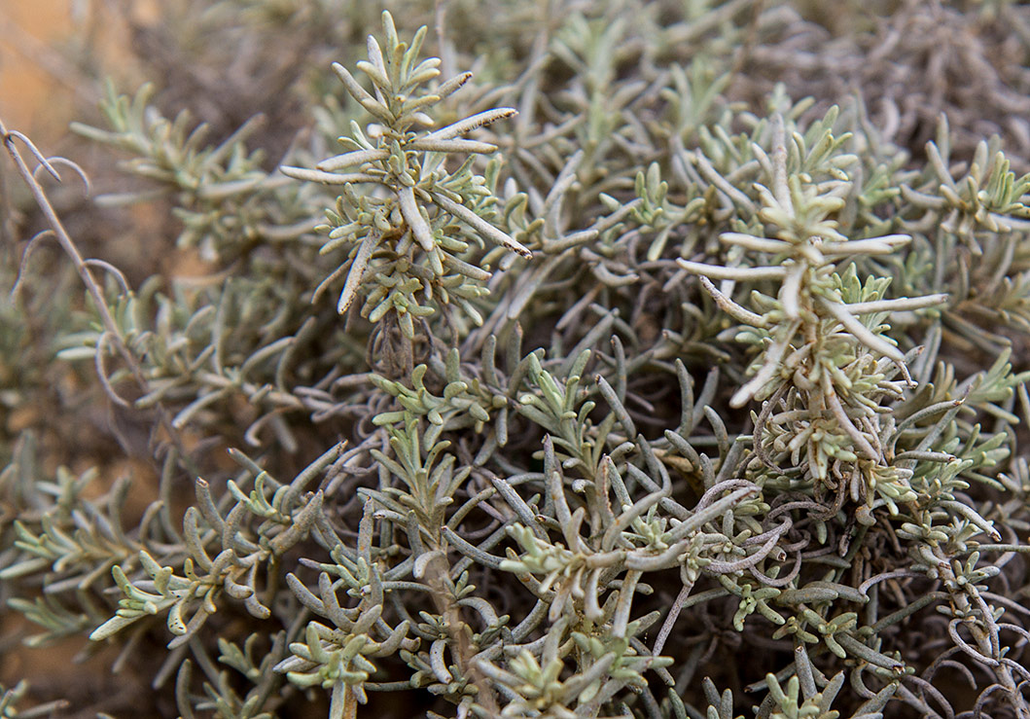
Query: Range to the surface at column 534, row 170? Round it.
Result: 26 centimeters
Query: From the camera's viewpoint, is the surface at column 295, row 326 closer in than the upright sprig located at column 412, row 197?
Result: nope
Query: Find the distance between the surface at column 684, row 236 and the camera. Round it.
Result: 25 centimeters
Query: What is the Euclidean distance between the surface at column 684, row 236 and the upright sprig located at column 412, row 197? Round it.
Result: 7 centimeters
Query: Depth reading at the surface at column 826, row 411? Round it.
Result: 19 centimeters
